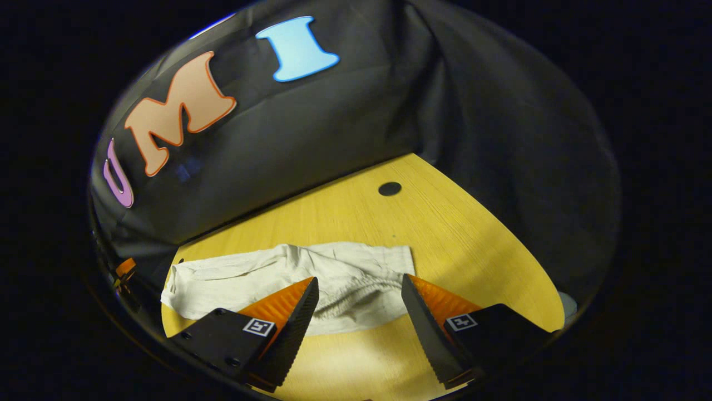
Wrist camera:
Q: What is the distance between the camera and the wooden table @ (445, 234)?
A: 273 mm
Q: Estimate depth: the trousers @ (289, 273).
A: 278 mm
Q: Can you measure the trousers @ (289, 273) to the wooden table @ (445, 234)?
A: 281 mm
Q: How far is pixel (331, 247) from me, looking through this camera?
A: 307 mm
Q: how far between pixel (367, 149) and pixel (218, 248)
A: 539 mm
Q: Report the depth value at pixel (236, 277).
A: 295 mm
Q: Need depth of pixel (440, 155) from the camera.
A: 520 mm
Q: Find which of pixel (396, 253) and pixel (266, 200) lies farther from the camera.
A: Pixel (266, 200)
